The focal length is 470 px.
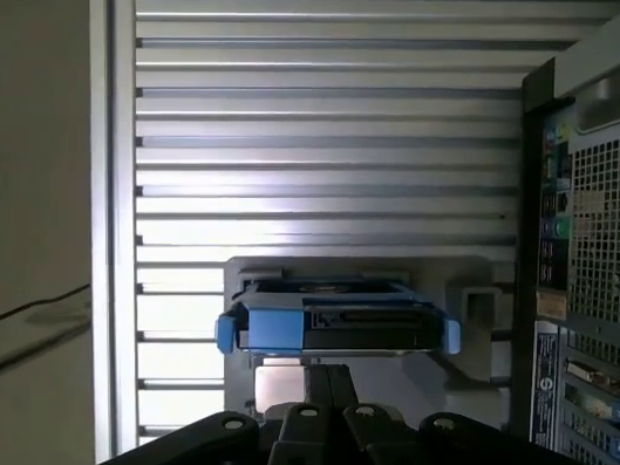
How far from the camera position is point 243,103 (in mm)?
377

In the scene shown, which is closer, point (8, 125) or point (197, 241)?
point (197, 241)

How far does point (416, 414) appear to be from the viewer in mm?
370

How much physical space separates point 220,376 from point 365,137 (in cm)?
22.8

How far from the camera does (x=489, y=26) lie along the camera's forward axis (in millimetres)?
384

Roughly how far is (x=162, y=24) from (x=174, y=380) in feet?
0.955

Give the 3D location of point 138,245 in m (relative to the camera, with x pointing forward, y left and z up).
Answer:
(0.373, 0.140, -0.011)

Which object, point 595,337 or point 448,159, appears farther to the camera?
point 448,159

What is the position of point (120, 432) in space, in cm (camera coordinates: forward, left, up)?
(37.2, 15.8, -16.7)

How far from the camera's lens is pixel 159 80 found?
0.375m

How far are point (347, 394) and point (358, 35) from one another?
1.051ft

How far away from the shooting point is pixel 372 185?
1.247 ft

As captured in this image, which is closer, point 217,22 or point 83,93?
point 217,22

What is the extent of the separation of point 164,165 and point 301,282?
149 millimetres

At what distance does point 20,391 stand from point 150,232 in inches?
41.04

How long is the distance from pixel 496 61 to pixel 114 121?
315 mm

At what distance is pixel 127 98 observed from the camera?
37.3cm

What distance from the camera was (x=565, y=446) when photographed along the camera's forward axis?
34.5 cm

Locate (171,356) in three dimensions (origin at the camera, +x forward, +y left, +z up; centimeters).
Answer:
(37.2, 11.4, -10.2)

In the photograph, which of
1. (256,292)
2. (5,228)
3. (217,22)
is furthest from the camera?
(5,228)

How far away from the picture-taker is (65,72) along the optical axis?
114.3cm

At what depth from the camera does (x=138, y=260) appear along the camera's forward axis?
0.372 metres

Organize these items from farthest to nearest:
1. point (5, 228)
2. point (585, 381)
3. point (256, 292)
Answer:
point (5, 228) → point (585, 381) → point (256, 292)
